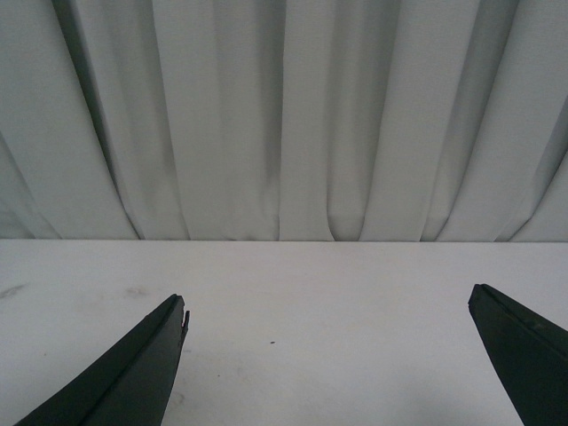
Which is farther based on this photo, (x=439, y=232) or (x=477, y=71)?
(x=439, y=232)

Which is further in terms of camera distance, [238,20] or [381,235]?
[381,235]

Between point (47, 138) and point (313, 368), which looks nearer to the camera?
point (313, 368)

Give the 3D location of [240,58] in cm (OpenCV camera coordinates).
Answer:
(-5.0, -18.5, 40.8)

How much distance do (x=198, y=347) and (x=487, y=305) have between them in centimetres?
37.0

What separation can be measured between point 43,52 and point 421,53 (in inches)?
17.04

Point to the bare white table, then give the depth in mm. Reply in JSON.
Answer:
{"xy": [319, 294], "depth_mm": 481}

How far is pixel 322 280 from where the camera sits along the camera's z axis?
19.83 inches

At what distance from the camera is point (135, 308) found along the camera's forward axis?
18.06 inches

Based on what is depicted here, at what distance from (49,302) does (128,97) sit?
0.291 metres

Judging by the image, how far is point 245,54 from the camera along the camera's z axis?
1.333 ft

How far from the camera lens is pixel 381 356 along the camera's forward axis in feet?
1.292

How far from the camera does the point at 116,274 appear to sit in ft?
1.688

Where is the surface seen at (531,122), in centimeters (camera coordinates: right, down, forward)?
(30.8, -11.8, 43.7)

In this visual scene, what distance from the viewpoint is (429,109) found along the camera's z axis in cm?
42.9

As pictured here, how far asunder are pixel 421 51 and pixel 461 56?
0.046 m

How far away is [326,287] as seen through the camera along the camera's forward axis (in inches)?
19.40

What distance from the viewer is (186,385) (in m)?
0.362
